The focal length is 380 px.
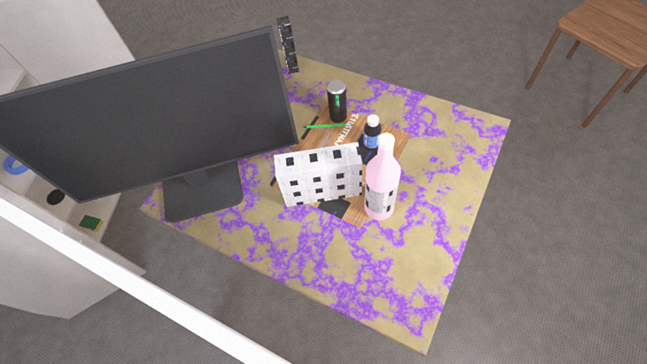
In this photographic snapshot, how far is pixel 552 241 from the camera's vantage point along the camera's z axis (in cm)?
186.7

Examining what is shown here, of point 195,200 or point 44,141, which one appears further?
point 195,200

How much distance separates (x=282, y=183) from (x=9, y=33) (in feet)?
4.266

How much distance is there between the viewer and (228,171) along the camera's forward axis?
3.589 ft

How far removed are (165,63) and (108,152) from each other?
0.288 m

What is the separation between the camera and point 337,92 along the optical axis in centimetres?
104.7

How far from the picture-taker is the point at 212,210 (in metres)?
1.036

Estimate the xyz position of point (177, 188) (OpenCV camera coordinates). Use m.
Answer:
(-0.414, 0.018, 1.080)

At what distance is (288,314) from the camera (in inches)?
70.46

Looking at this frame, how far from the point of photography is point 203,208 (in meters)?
1.040

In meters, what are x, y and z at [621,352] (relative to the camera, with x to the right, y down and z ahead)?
(1.247, 0.712, 1.612)

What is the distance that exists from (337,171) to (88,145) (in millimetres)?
552

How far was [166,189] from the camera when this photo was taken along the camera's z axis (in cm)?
108.0

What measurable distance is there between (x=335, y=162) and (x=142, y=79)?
0.437m

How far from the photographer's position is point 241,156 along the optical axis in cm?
100.4

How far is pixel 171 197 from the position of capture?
1066mm

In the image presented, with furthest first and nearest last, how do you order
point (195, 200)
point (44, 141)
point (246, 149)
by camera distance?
1. point (195, 200)
2. point (246, 149)
3. point (44, 141)

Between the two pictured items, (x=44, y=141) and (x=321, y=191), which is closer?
(x=44, y=141)

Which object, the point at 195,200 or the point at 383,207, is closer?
the point at 383,207

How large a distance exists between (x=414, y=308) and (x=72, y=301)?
65.54 inches

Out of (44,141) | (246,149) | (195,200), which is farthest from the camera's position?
(195,200)

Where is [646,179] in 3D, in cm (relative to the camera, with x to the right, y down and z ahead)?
(165.5, -1.4, 199.2)

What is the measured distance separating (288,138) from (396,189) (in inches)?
12.21
